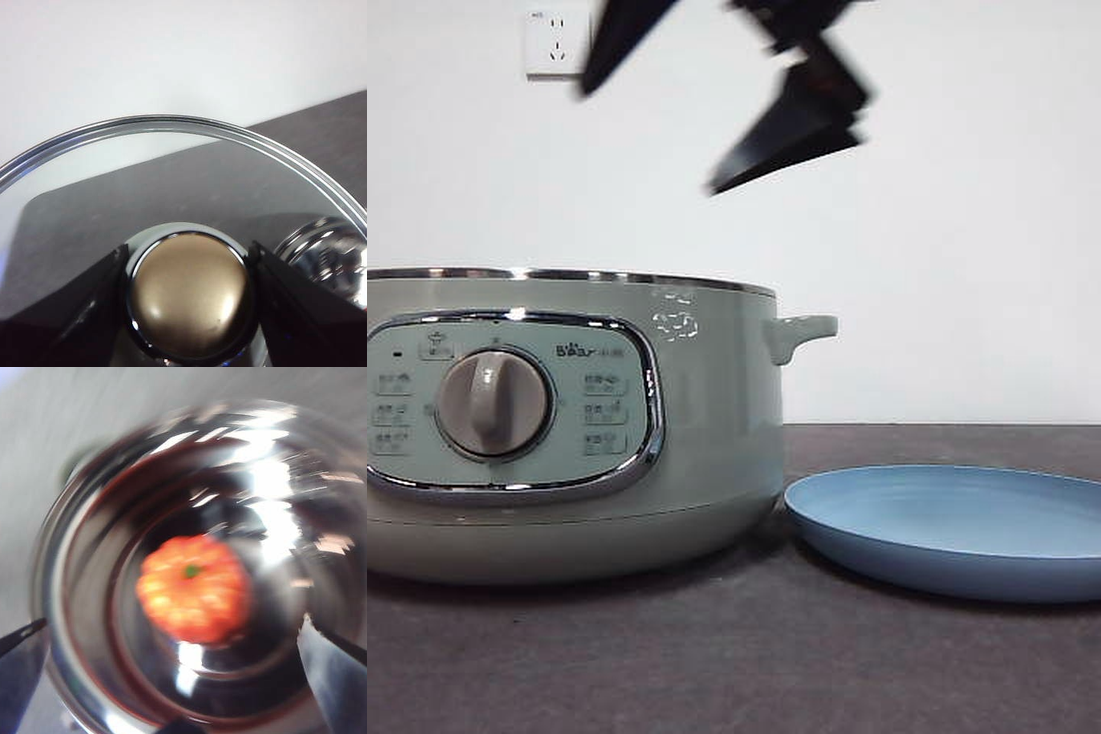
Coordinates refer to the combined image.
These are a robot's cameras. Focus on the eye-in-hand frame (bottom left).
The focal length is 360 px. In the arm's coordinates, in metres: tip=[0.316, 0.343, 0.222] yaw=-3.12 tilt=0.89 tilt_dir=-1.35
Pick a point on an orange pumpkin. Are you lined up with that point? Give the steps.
Orange pumpkin: pixel (192, 587)
Where the gripper would land if lowered vertically: (218, 689)
Error right in the picture ≈ -0.009 m
Error up in the picture ≈ 0.056 m
Picture right, in the arm's axes = (cos(yaw), sin(yaw)) = (cos(-3.12), sin(-3.12)) = (-1.000, -0.022)
Picture up, in the arm's axes = (-sin(yaw), cos(yaw)) = (0.022, -1.000)
Move = error right × picture right + error up × picture up = -0.009 × (-1.000, -0.022) + 0.056 × (0.022, -1.000) = (0.010, -0.056) m
Target = tip + move = (0.316, 0.343) + (0.010, -0.056) = (0.326, 0.287) m
Distance to move = √(0.010² + (-0.056)²) = 0.057 m
Lined up (within 0.02 m)? 0.057 ≥ 0.02, so no
